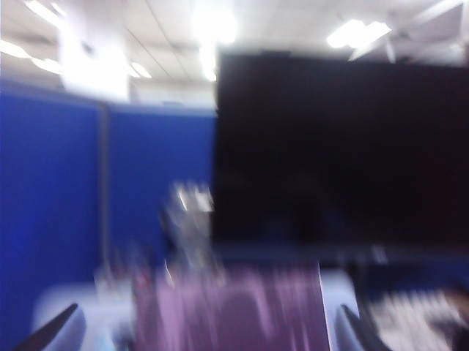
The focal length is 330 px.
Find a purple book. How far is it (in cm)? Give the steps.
Pixel: (259, 310)
Edges: (137, 308), (323, 308)
Span in the image = 323 − 137 = 186 px
True span ≈ 14.0 cm
Distance from the camera = focal length × true span ÷ span in the image = 330 × 14.0 ÷ 186 = 24.8 cm
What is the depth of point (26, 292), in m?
0.423
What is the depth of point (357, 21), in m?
2.800
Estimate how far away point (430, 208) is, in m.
0.603
